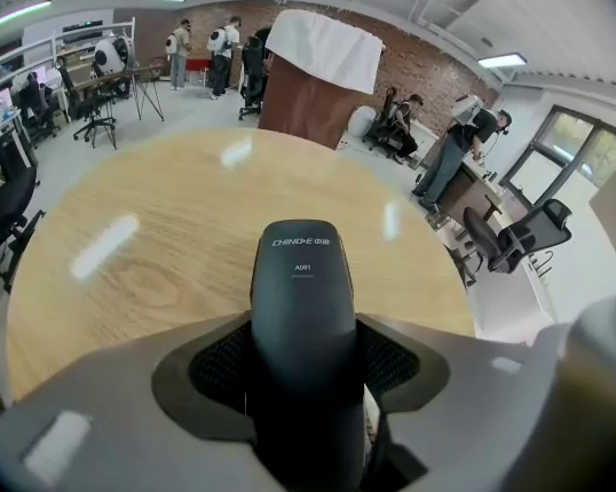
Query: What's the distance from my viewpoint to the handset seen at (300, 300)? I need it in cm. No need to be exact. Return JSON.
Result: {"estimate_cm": 10}
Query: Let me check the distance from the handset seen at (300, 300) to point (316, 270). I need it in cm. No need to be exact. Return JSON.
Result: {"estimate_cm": 2}
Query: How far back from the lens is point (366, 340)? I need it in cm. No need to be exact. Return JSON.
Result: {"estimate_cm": 9}
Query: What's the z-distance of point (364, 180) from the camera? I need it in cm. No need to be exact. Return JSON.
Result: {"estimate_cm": 29}
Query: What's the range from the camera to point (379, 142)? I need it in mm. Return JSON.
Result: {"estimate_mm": 2683}
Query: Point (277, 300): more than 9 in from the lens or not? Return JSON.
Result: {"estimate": false}
